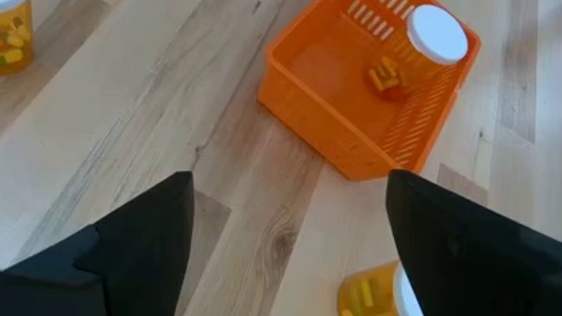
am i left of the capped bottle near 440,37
Yes.
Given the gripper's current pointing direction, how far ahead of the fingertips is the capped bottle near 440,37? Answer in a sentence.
The fingertips would come level with the capped bottle near 440,37 after a forward move of 19.9 centimeters.
